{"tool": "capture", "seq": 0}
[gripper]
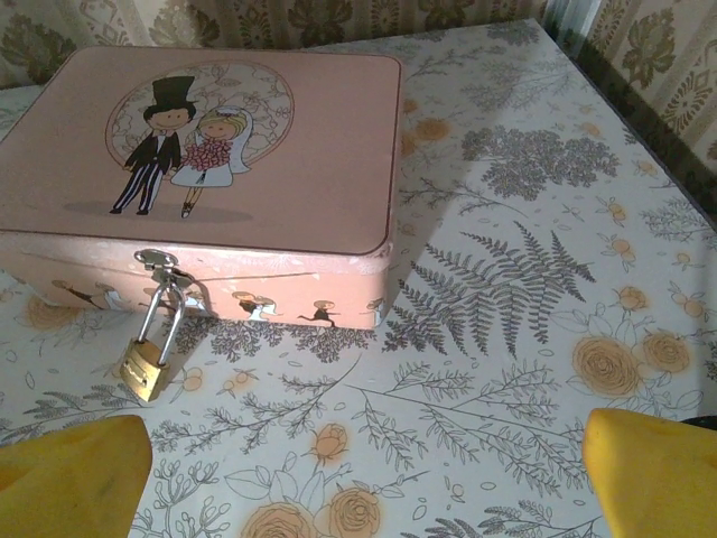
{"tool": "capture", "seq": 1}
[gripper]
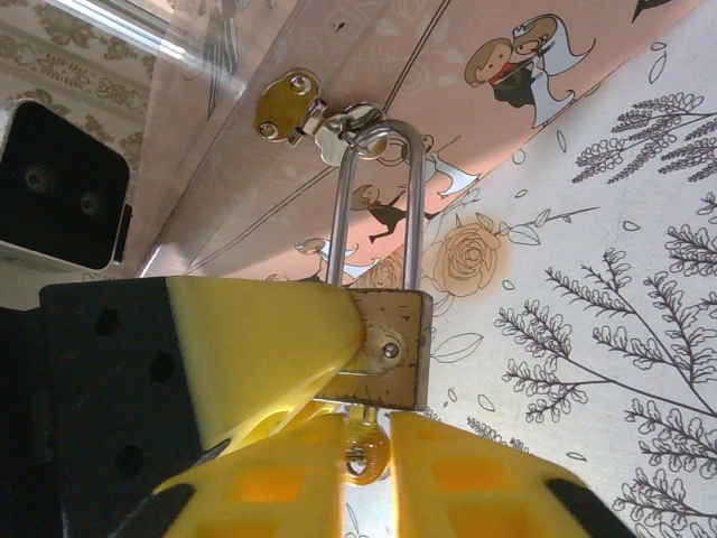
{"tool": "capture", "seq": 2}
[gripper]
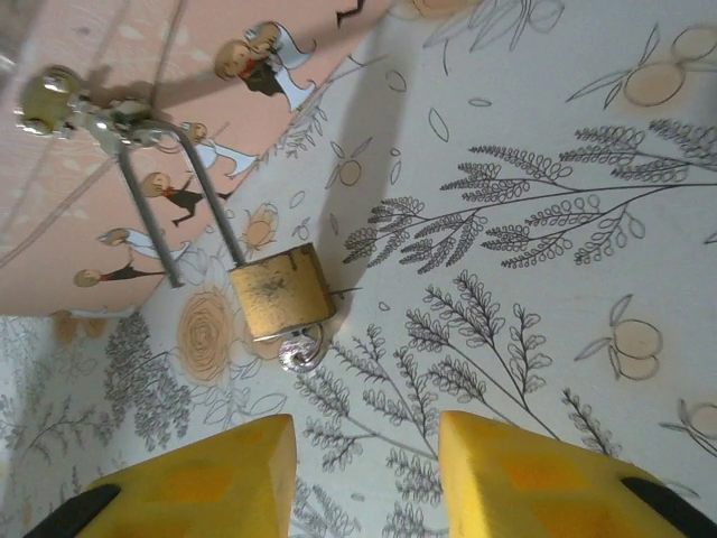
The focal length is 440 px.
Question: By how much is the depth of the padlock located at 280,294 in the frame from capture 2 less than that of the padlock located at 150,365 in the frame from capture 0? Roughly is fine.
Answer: 11 centimeters

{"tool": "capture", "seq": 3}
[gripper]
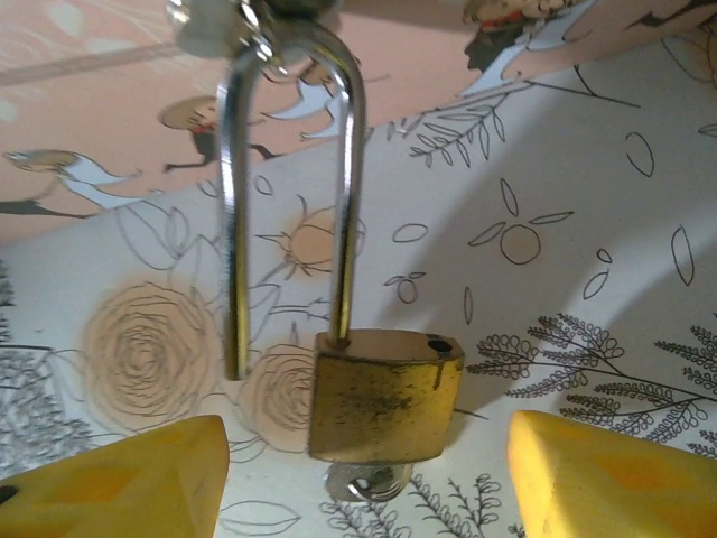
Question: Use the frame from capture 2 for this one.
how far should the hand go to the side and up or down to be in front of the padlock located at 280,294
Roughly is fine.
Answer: left 3 centimeters and up 0 centimeters

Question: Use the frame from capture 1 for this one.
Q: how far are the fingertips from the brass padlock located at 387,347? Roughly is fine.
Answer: approx. 2 centimeters

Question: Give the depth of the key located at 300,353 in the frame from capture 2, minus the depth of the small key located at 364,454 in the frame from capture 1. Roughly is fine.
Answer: 6 centimeters

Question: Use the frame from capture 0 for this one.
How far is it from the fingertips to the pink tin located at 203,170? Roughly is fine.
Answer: approx. 20 centimeters

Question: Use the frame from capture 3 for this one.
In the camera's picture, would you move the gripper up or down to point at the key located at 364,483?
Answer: down

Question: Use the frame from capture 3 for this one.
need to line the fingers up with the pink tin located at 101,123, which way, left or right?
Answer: left

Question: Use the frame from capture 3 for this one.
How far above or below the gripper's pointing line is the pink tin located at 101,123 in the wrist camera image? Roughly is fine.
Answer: up 6 centimeters

